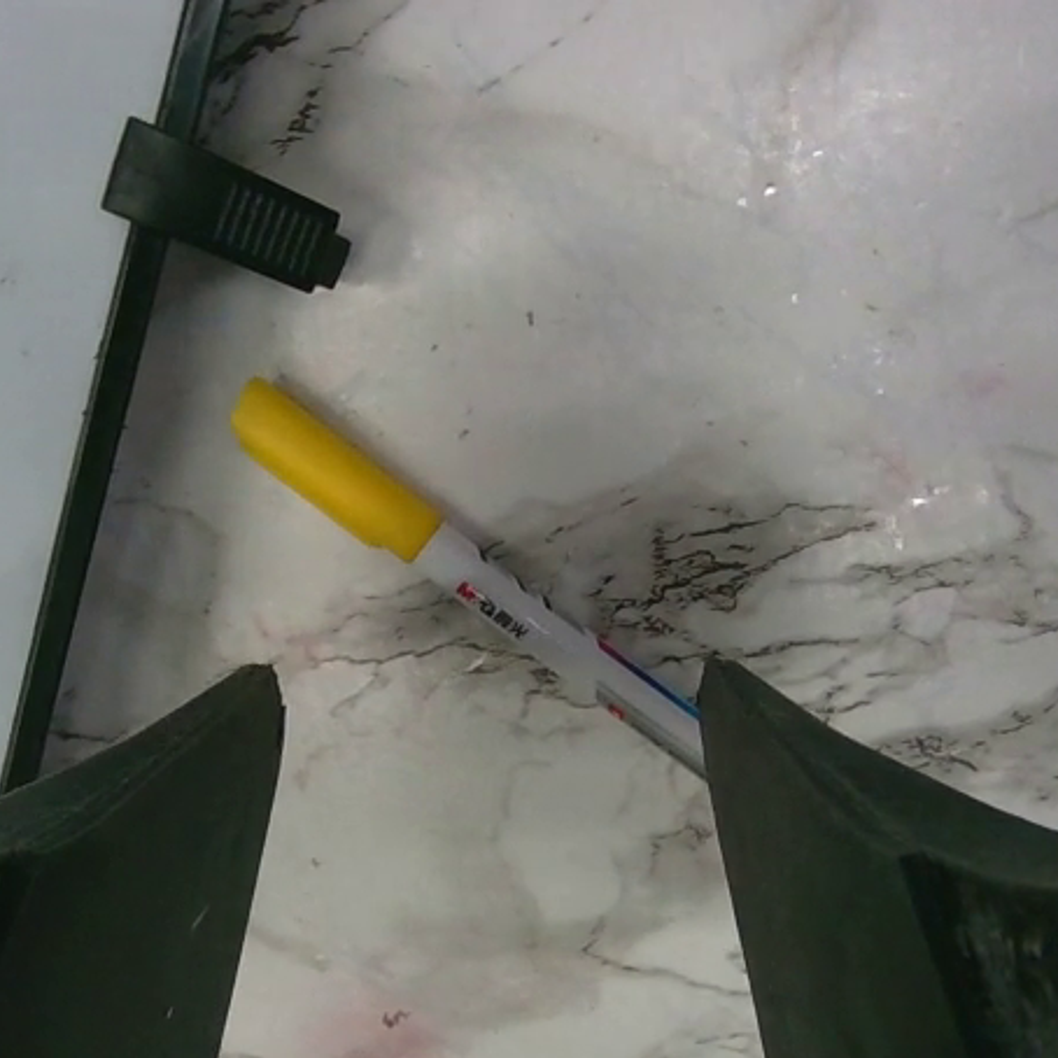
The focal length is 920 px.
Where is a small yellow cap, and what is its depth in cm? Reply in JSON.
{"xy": [278, 432], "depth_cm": 16.1}
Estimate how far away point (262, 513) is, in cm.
17.8
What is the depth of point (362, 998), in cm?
21.2
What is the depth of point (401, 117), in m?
0.15
